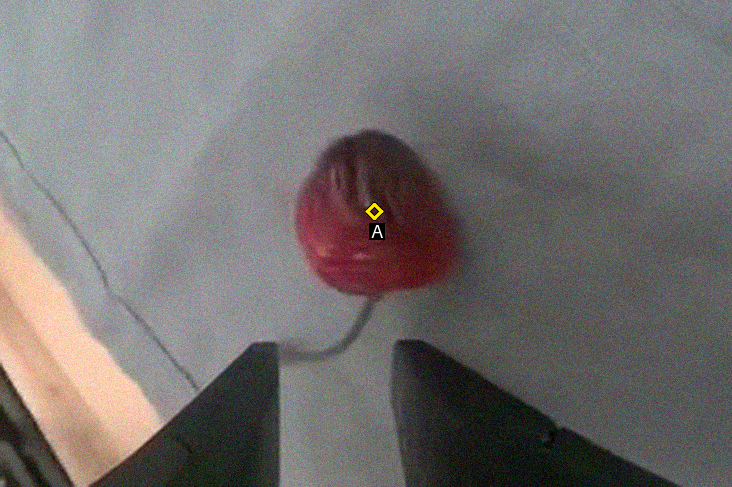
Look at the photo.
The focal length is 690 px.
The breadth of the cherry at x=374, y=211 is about 22 mm.
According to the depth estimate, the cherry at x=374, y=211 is 94 mm from the camera.
